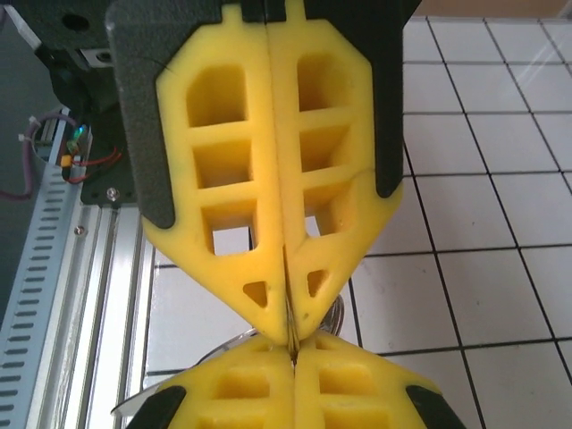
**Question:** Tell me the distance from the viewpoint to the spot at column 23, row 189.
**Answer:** Maybe 38.2 cm.

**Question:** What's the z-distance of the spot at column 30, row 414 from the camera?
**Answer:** Approximately 29.1 cm.

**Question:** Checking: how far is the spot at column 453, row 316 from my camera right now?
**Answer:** 35.5 cm.

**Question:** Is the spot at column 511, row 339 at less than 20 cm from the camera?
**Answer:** Nope

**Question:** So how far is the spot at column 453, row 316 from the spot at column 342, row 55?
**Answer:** Approximately 35.7 cm.

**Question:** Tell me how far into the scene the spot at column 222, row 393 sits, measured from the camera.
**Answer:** The depth is 7.0 cm.

